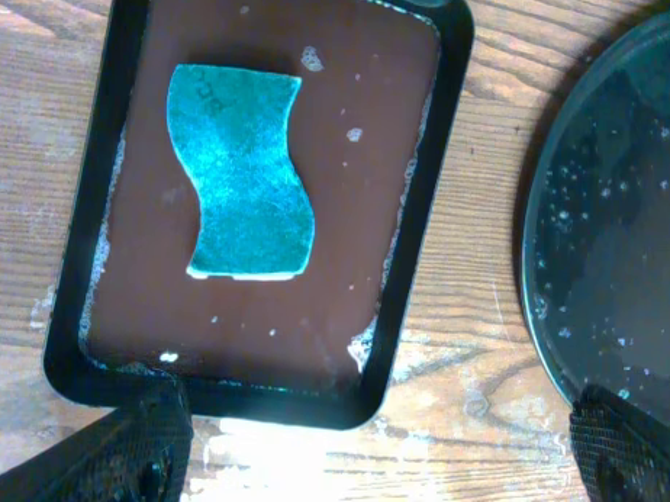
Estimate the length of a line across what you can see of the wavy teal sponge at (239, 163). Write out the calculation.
True size ≈ 11.8 cm
Edges: (231, 68), (250, 279)
Size in pixels = sqrt((250 - 231)^2 + (279 - 68)^2) = 212 px
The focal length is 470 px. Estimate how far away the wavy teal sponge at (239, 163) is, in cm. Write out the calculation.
Distance = focal length * true size / size in pixels = 470 * 11.8 / 212 = 26.2 cm
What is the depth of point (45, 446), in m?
0.283
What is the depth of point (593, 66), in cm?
33.4
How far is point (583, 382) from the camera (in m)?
0.374
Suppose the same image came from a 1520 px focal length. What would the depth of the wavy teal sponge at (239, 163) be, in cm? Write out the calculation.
Distance = focal length * true size / size in pixels = 1520 * 11.8 / 212 = 84.6 cm
